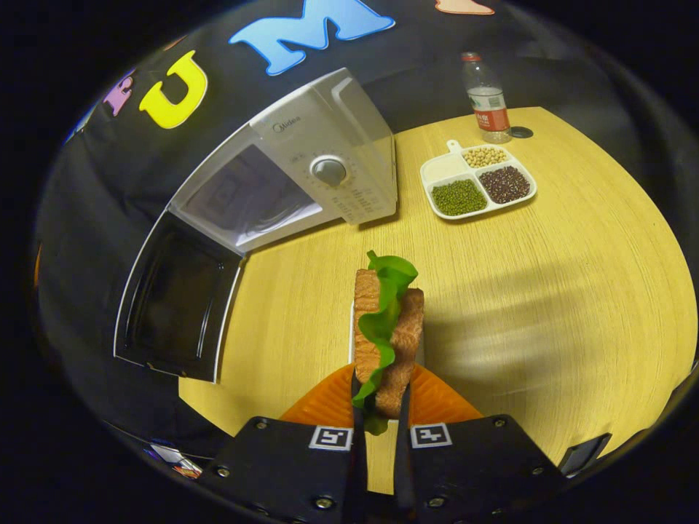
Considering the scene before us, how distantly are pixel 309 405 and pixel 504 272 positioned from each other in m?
0.24

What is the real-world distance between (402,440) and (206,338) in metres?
0.52

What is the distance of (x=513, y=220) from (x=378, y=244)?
19.6cm

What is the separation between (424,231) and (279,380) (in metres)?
0.35

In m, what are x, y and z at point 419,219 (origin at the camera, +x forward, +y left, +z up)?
(0.322, -0.101, 0.071)

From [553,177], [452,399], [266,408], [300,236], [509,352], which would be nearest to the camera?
[452,399]

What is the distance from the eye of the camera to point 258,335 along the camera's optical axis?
0.40m

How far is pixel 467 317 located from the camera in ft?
0.72

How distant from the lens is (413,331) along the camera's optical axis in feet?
0.38

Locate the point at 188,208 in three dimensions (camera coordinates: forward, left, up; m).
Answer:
(0.395, 0.347, 0.129)

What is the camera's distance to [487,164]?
282mm

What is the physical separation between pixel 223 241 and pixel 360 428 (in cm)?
54.5

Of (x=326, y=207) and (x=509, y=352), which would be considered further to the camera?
(x=326, y=207)

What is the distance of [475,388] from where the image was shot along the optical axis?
0.17 metres

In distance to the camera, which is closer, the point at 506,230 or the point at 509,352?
the point at 509,352

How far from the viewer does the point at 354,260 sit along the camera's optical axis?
0.35 metres

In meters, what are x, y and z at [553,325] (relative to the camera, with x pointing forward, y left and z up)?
(0.156, -0.200, -0.072)

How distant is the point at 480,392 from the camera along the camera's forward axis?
0.17 m

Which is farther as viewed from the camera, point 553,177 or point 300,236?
point 300,236

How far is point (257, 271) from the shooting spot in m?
0.51

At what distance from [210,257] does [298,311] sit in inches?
11.20

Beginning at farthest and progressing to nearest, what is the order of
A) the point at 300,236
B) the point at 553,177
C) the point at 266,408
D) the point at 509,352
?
the point at 300,236, the point at 266,408, the point at 553,177, the point at 509,352

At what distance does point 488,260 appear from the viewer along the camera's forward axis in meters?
0.23
